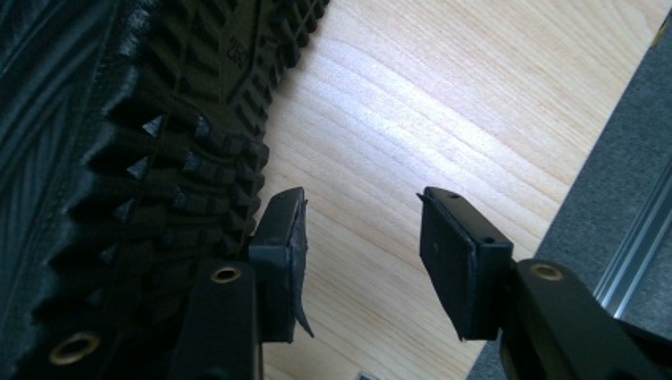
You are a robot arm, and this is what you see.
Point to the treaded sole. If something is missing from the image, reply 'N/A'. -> (149, 119)
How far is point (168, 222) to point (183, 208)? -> 5 mm
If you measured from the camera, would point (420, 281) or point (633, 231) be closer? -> point (420, 281)
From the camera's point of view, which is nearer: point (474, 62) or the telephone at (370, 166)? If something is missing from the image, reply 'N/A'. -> N/A
